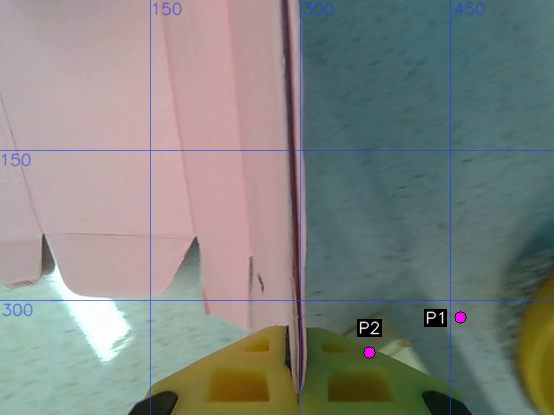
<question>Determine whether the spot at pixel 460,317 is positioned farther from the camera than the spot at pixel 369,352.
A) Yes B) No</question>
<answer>A)</answer>
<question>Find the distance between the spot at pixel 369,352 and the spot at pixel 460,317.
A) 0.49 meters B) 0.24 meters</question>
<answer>B)</answer>
